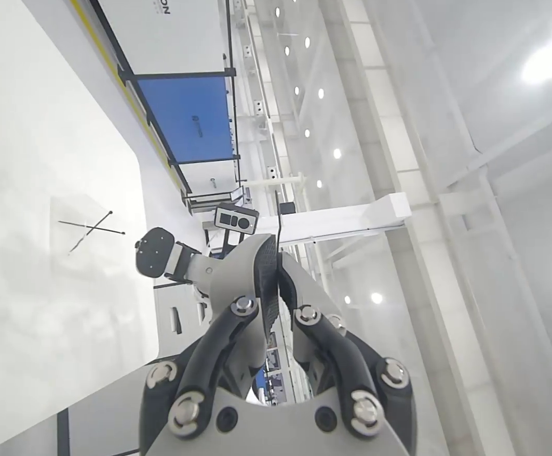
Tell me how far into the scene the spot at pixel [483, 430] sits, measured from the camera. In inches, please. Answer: 86
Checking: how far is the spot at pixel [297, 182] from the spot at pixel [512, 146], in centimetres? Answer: 360
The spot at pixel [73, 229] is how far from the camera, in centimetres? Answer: 38
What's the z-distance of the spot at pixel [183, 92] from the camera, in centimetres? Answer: 263
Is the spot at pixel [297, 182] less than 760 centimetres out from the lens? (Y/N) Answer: Y
